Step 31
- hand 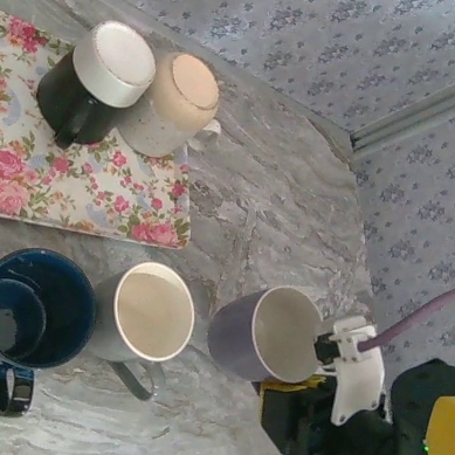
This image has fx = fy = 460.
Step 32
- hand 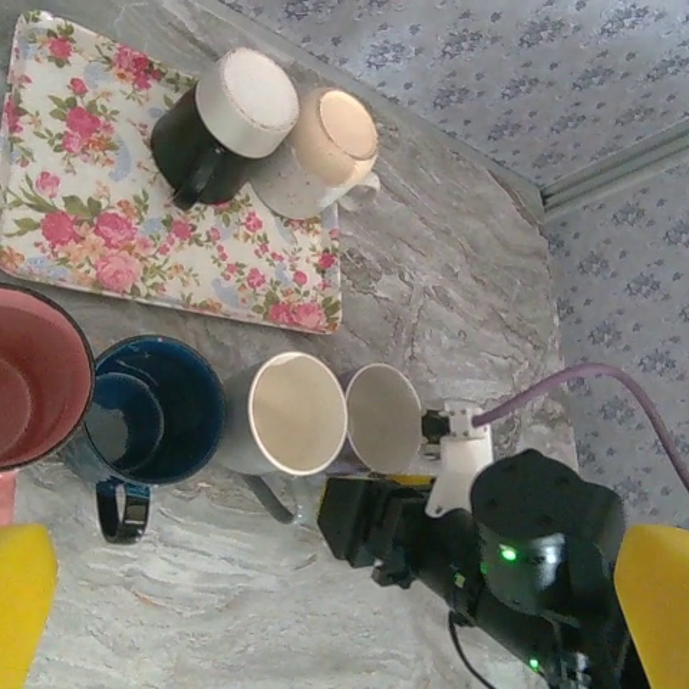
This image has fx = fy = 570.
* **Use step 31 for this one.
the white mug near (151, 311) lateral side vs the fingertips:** Left.
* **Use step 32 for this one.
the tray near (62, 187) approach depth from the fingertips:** 34.7cm.
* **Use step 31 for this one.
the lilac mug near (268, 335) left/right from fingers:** 7.0cm right.
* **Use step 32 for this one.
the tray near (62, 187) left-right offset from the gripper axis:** 19.8cm left.
